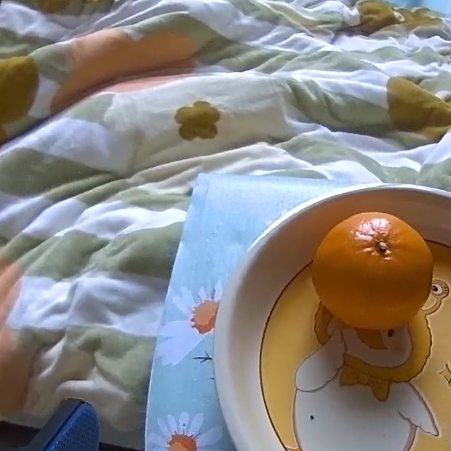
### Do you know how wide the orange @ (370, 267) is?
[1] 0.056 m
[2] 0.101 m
[1]

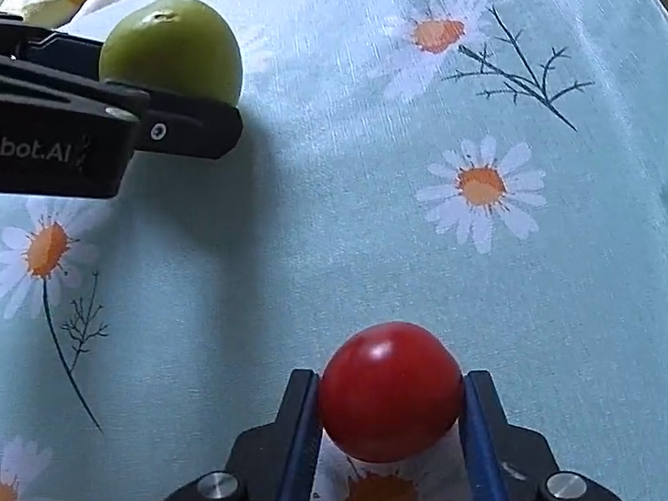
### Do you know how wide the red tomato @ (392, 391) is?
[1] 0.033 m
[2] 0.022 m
[1]

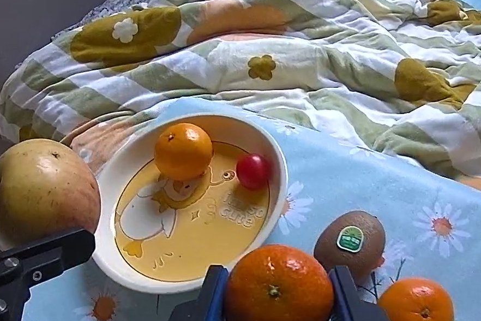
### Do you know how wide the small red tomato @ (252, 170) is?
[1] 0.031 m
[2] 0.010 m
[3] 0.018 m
[1]

